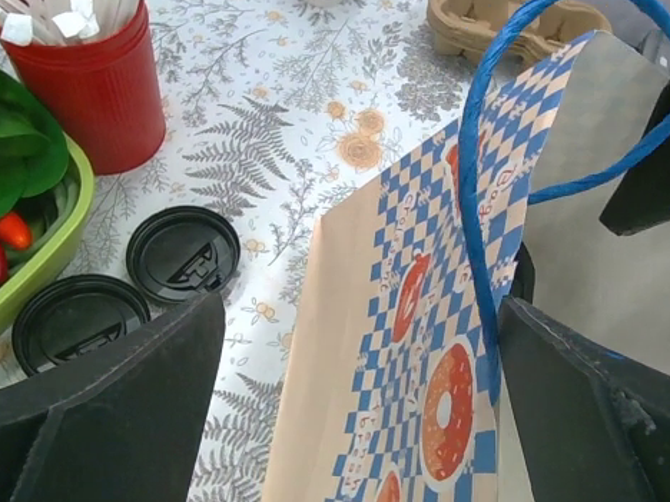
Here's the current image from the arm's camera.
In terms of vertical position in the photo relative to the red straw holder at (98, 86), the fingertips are further down.
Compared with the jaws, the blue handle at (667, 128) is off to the right.
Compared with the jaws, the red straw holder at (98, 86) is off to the left.
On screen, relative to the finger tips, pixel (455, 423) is lower.
